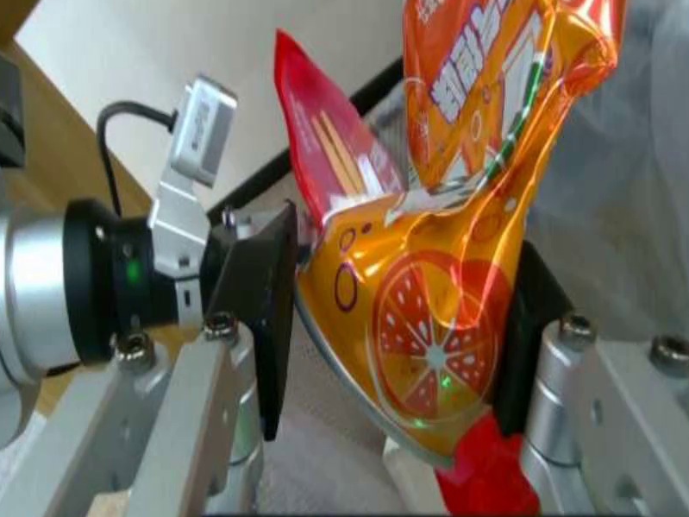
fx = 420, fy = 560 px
Operator: Would you say the spot at (134, 77) sits under 500 millimeters away from the camera? Reply YES or NO.
Robot: NO
Operator: what is distance of the spot at (106, 81) to the camera
Tell me briefly.
Robot: 1033 millimeters, roughly.
Operator: how much further back is the spot at (234, 167) compared to the spot at (115, 4)
Answer in a sentence.
Robot: It's 211 millimeters deeper.
Operator: What's the camera depth reading for the spot at (76, 71)? Tell me briefly.
Robot: 1022 millimeters.
Operator: Please tell me the depth of the spot at (239, 47) as seen from the camera. Tell me briefly.
Robot: Approximately 972 millimeters.
